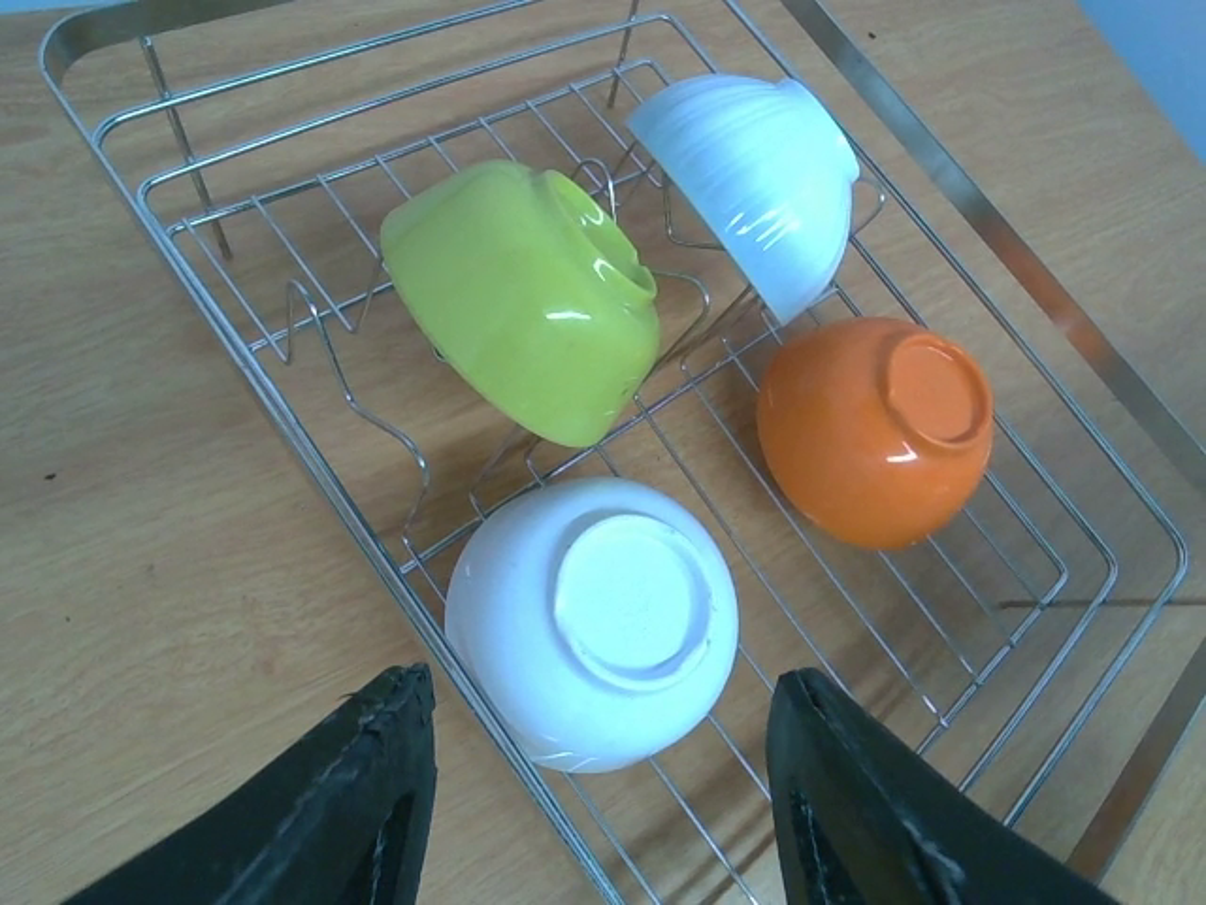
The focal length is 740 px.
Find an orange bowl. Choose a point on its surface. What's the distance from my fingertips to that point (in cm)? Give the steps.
Where the fingertips would meet: at (602, 708), depth ~ 9.5 cm
Orange bowl: at (873, 404), depth ~ 31.2 cm
Forward = object depth - fingertip depth = 31.2 - 9.5 = 21.7 cm
Right of the fingertips ~ 11.7 cm
Down from the fingertips ~ -5.2 cm
Distance = sqrt(forward**2 + right**2 + down**2) = sqrt(21.7**2 + 11.7**2 + (-5.2)**2) = 25.2 cm
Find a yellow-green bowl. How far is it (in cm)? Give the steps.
Location: (521, 281)
Edges: (428, 189), (632, 393)
Size in pixels = sqrt((632 - 428)**2 + (393 - 189)**2) = 288 px
True size ~ 9.8 cm
Distance from the camera = focal length * true size / size in pixels = 740 * 9.8 / 288 = 25.2 cm
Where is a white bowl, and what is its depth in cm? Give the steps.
Location: (592, 611)
Edges: (518, 500), (681, 736)
Size in pixels = sqrt((681 - 518)**2 + (736 - 500)**2) = 287 px
True size ~ 9.8 cm
Distance from the camera = focal length * true size / size in pixels = 740 * 9.8 / 287 = 25.3 cm
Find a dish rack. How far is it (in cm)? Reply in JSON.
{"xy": [260, 174], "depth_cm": 35.1}
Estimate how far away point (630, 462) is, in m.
0.36
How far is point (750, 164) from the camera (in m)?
0.28
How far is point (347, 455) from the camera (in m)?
0.32
